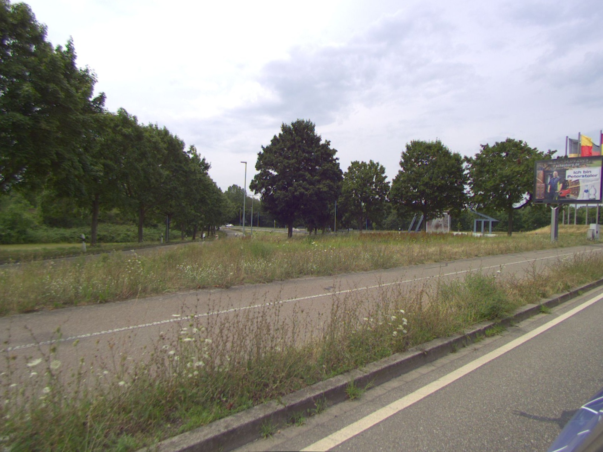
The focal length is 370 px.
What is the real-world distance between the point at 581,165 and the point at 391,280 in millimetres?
22253

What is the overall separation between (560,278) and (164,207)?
4492cm

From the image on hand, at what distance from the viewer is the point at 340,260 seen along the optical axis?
10.2 meters

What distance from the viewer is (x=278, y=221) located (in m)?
49.8

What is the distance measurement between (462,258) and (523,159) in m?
42.6

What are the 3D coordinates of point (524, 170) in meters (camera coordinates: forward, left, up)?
(46.05, -27.10, 6.50)

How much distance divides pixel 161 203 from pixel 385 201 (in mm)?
36002

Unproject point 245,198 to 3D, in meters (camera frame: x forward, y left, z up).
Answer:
(40.40, 6.03, 2.89)

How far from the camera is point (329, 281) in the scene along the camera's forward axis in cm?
821

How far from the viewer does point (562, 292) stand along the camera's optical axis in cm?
794

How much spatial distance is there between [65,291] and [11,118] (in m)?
13.7

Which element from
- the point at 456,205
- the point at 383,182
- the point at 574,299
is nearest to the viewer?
the point at 574,299

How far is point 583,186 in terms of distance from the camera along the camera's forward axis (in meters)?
23.7

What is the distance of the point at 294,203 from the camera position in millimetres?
48949

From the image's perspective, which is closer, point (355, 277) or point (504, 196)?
point (355, 277)

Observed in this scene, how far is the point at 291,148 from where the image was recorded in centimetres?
4617

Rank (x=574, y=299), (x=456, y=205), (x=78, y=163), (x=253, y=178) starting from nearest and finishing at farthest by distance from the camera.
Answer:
(x=574, y=299)
(x=78, y=163)
(x=253, y=178)
(x=456, y=205)

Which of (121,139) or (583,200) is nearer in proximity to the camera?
(583,200)

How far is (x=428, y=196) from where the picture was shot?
5114cm

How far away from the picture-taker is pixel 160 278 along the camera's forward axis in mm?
7464

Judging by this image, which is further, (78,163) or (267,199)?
(267,199)

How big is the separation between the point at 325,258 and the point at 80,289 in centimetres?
604

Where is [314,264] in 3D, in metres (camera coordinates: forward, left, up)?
(9.10, -0.32, -0.91)
